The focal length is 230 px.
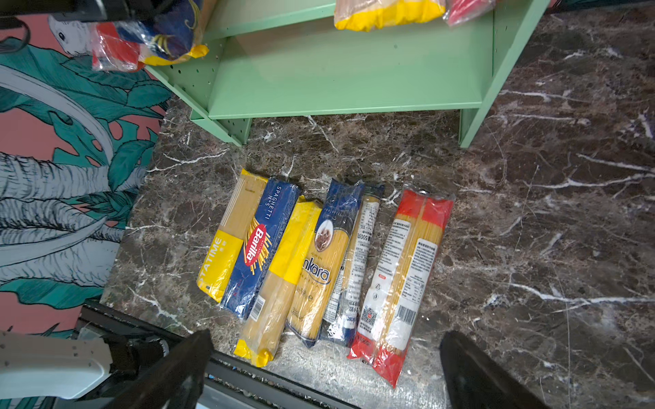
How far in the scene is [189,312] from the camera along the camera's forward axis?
0.516 meters

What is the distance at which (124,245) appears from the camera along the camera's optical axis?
63.3cm

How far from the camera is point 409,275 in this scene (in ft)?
1.203

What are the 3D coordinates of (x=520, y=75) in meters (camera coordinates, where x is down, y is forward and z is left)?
(-0.237, 0.424, -0.361)

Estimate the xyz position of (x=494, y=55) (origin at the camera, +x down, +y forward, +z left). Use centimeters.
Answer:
(-20.4, 31.9, -23.5)

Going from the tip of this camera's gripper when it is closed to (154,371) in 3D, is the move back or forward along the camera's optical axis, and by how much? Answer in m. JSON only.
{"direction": "back", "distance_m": 0.024}

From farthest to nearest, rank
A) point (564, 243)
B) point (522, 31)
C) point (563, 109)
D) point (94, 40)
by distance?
point (563, 109)
point (564, 243)
point (94, 40)
point (522, 31)

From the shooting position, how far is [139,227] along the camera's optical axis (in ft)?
2.076

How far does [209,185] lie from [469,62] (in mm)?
586

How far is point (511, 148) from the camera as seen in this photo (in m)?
0.399

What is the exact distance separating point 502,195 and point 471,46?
223mm

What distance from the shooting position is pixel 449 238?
0.394 metres

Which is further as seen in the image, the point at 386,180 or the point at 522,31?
the point at 386,180

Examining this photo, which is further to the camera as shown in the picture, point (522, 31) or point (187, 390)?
point (522, 31)

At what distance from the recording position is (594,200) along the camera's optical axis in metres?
0.347

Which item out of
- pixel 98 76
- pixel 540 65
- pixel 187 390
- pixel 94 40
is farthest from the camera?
pixel 98 76

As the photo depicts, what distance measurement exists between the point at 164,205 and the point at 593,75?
0.941m

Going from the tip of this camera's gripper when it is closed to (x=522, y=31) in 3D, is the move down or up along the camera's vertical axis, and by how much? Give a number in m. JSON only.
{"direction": "up", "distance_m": 0.210}

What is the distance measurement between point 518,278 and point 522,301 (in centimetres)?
3.1

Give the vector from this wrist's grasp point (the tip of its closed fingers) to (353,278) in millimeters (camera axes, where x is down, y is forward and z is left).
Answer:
(57, 299, -51)

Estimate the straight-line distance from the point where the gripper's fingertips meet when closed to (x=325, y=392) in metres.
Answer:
0.383

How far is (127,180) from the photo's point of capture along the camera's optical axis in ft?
2.266

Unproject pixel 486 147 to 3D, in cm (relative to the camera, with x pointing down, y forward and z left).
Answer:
(-10.9, 41.3, -29.1)

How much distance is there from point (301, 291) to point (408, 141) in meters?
0.340

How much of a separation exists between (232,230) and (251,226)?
0.056 m

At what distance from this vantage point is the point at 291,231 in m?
0.455

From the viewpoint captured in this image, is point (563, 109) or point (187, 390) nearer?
point (187, 390)
